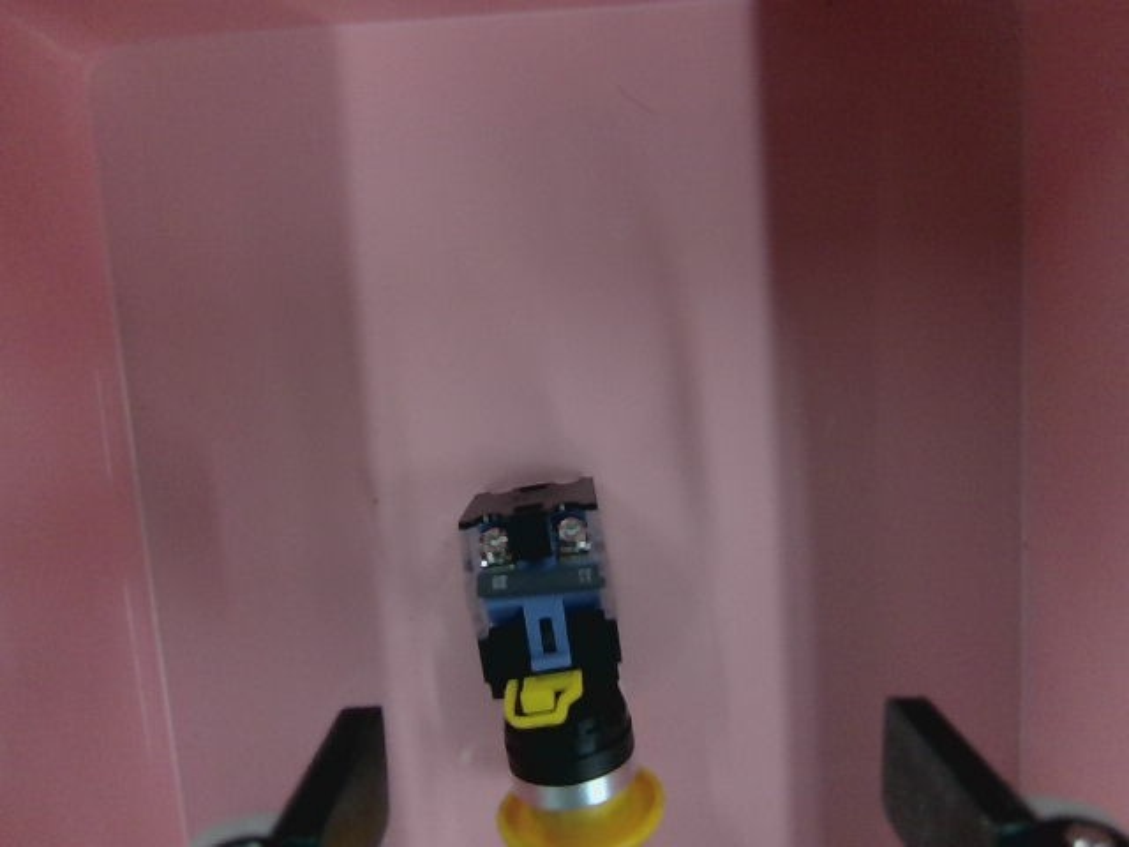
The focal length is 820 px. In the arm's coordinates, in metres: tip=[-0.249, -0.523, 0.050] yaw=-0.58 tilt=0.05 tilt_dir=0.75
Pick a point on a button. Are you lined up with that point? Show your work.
Button: pixel (538, 671)
Spot straight below the gripper: (624, 697)
Error right in the image ≈ -0.018 m
Error up in the image ≈ 0.009 m
Image right, in the arm's axes = (cos(yaw), sin(yaw)) = (cos(-0.58), sin(-0.58)) = (0.836, -0.548)
Image up, in the arm's axes = (-sin(yaw), cos(yaw)) = (0.548, 0.836)
Move = error right × image right + error up × image up = -0.018 × (0.836, -0.548) + 0.009 × (0.548, 0.836) = (-0.010, 0.017) m
Goal = tip + move = (-0.249, -0.523) + (-0.010, 0.017) = (-0.259, -0.506) m
Distance to move = √((-0.010)² + 0.017²) = 0.01972 m
Lined up (within 0.02 m)? 0.01972 < 0.02, so yes
